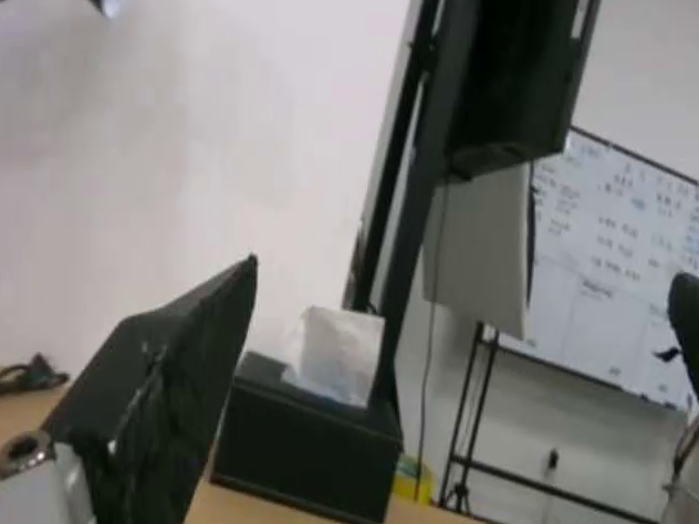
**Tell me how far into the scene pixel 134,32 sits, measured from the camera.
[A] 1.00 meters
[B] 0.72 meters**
[B]

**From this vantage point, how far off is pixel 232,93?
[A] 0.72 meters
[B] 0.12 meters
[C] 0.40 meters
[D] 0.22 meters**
[A]

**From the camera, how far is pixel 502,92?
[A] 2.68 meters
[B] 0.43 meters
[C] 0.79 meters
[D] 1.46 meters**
[C]

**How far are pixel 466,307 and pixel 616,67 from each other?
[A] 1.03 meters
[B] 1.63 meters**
[B]

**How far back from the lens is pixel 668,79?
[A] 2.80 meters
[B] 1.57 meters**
[A]

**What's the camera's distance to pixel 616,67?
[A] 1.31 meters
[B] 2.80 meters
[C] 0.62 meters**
[B]

